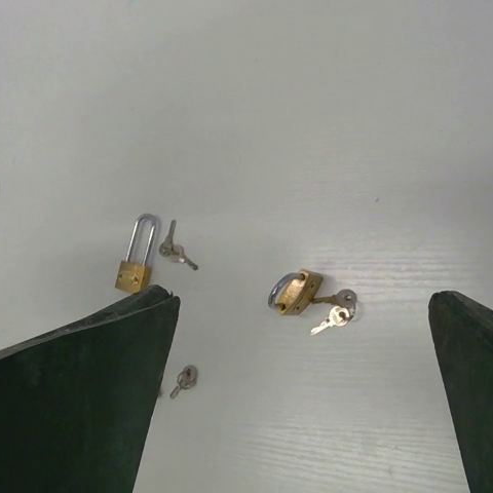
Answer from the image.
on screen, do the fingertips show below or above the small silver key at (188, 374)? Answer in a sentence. In the image, the fingertips are above the small silver key at (188, 374).
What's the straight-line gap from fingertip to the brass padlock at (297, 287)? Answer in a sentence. The brass padlock at (297, 287) is 0.180 m away.
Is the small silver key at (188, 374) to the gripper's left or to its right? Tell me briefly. Left, no doubt.
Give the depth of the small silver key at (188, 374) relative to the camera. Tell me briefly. Somewhere near 0.379 m.
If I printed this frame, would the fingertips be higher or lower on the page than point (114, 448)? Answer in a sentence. In the frame, the fingertips appear higher than point (114, 448).
